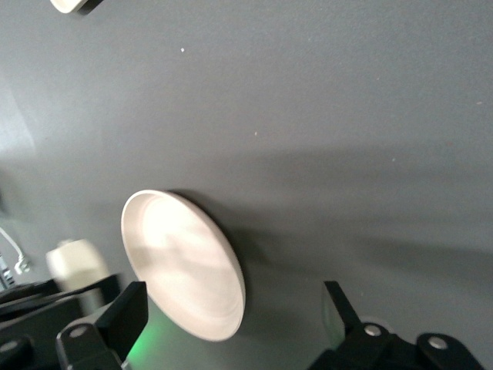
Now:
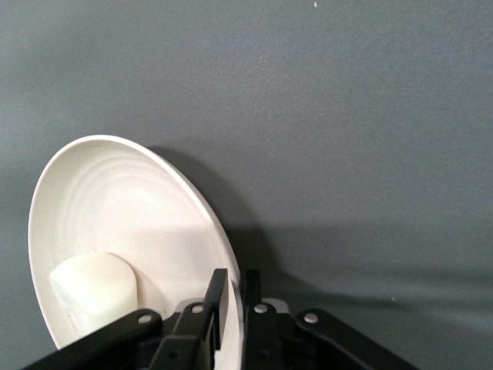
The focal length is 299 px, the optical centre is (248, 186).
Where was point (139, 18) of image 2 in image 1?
[160, 114]
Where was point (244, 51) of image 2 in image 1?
[221, 147]
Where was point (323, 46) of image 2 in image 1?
[260, 153]
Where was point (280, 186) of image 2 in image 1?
[248, 220]
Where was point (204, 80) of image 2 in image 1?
[202, 158]
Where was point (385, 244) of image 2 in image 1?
[299, 254]
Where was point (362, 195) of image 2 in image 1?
[287, 230]
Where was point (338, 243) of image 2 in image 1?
[279, 251]
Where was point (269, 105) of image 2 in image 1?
[238, 178]
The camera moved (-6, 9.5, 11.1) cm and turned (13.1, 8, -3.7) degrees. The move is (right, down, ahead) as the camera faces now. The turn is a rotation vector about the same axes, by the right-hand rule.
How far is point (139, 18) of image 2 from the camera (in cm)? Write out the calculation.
Match in image 1: (160, 114)
Lens distortion: small
Corrected for the turn = (160, 114) rotated by (-13.1, -8, 3.7) degrees = (119, 175)
Parallax in y = 175 − 18 = 157 px
Pixels from centre = 175 − 186 = -11 px
Depth = (focal length × move down − pixels from centre × move ahead) / parallax = (299 × 9.5 − (-11) × 11.1) / 157 = (2840.5 − (-122.1)) / 157 = 2962.6 / 157 = 18.9 cm
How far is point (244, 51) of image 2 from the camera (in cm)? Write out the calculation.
Match in image 1: (221, 147)
Lens distortion: small
Corrected for the turn = (221, 147) rotated by (-13.1, -8, 3.7) degrees = (179, 213)
Parallax in y = 213 − 51 = 162 px
Pixels from centre = 213 − 186 = 27 px
Depth = (focal length × move down − pixels from centre × move ahead) / parallax = (299 × 9.5 − 27 × 11.1) / 162 = (2840.5 − 299.7) / 162 = 2540.8 / 162 = 15.7 cm
